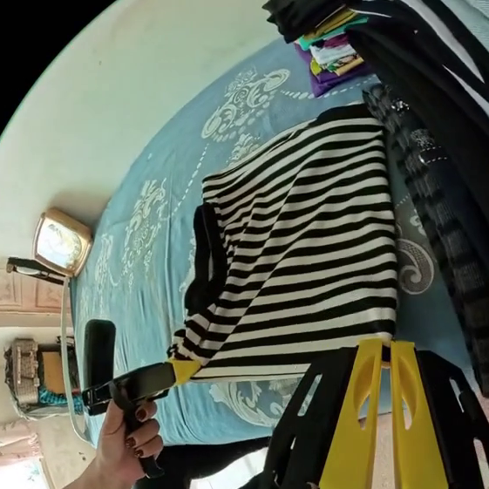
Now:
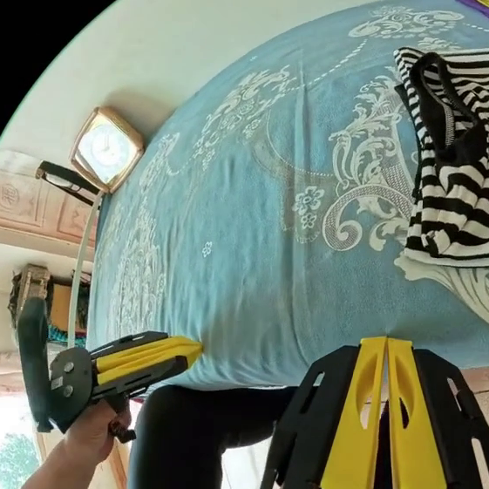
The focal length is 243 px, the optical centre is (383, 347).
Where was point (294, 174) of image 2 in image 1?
[169, 321]
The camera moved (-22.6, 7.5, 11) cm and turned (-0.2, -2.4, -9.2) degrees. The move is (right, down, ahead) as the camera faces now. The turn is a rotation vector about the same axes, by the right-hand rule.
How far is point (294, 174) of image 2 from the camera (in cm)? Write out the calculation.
Same point in image 1: (169, 321)
Lens distortion: too large to triangulate
Estimated depth: about 20.2 cm
